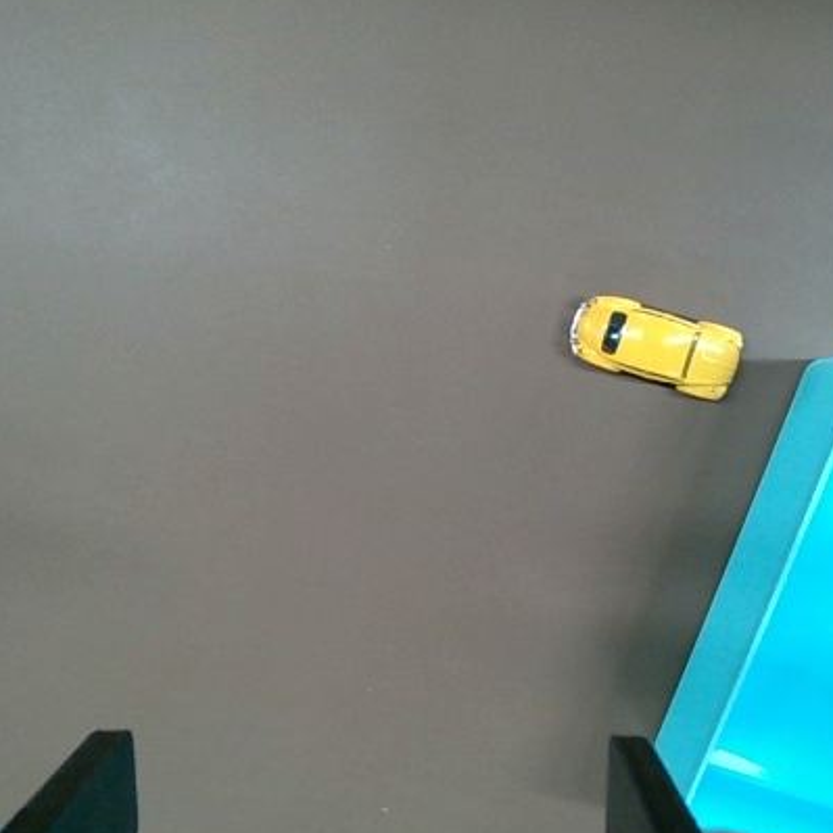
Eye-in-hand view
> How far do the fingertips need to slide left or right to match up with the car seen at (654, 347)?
That's 15.3 centimetres right.
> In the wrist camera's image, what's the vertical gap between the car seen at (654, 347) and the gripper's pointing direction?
Estimate: 9.0 centimetres up.
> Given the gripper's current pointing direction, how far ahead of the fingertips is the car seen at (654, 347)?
It's 35.4 centimetres.
